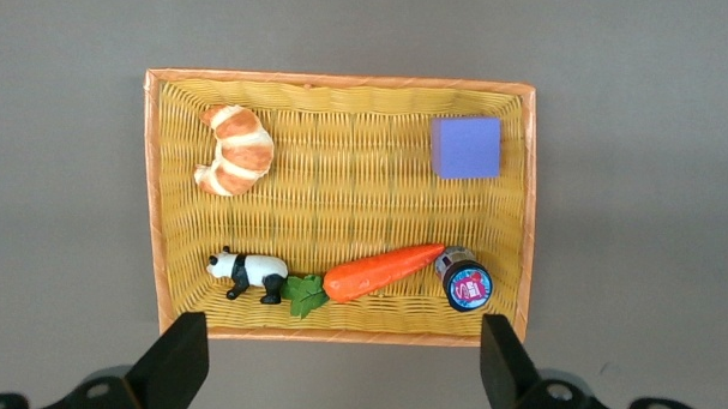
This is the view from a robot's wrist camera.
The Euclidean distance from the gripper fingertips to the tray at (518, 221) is 36.9 cm.
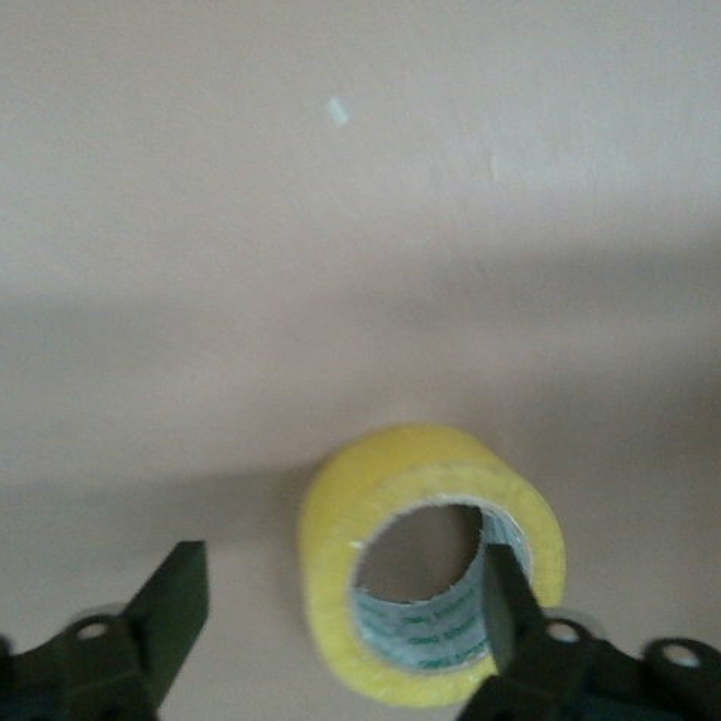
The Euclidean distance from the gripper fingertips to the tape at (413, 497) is 5.5 cm.
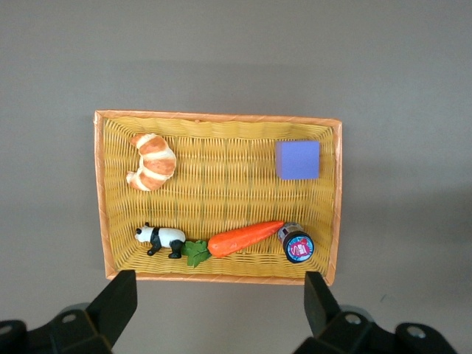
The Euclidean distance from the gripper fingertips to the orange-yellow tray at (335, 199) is 35.2 cm.
